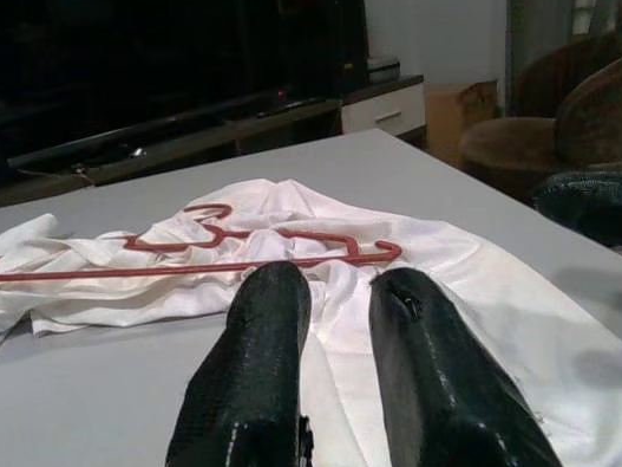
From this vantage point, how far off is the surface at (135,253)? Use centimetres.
I'd say 40.4 cm.

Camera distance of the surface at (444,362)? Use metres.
About 0.067 m from the camera.

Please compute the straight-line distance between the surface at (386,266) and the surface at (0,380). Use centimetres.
It comes to 28.0 cm.

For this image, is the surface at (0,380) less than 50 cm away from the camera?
yes

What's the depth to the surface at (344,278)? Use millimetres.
320 mm or so.

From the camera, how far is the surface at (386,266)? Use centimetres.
I'd estimate 34.2 cm.

